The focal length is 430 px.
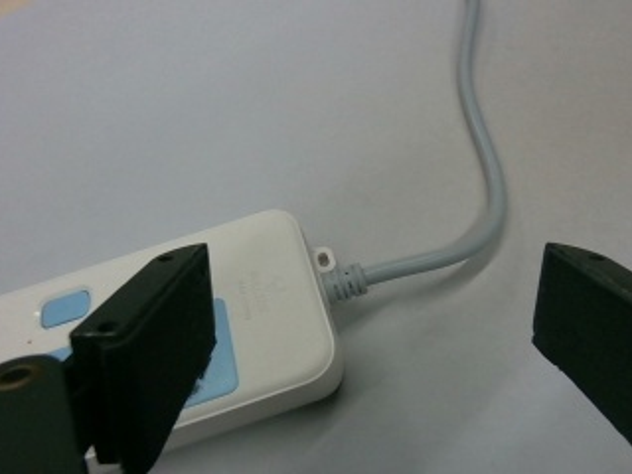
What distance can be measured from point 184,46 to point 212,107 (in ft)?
0.227

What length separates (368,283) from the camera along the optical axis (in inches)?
6.67

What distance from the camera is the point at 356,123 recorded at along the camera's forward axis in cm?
23.4

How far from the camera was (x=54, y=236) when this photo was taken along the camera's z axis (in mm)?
225

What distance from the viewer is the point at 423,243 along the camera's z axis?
190 mm

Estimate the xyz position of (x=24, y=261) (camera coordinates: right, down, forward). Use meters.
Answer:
(-0.143, 0.012, 0.219)

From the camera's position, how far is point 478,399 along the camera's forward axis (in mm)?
153

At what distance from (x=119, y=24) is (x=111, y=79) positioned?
0.209ft

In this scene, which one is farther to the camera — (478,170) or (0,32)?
(0,32)

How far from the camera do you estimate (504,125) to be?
0.713 feet

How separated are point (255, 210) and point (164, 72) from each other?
134 mm

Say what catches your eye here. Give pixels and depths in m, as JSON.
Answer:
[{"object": "power strip", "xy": [269, 297], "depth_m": 0.158}]

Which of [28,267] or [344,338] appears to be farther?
[28,267]

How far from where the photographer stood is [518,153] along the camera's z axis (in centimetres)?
20.7

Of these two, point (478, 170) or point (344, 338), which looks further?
point (478, 170)

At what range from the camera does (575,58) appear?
0.772 feet

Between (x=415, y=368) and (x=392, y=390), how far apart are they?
0.040 ft

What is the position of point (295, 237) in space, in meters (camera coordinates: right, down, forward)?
(-0.008, 0.000, 0.169)
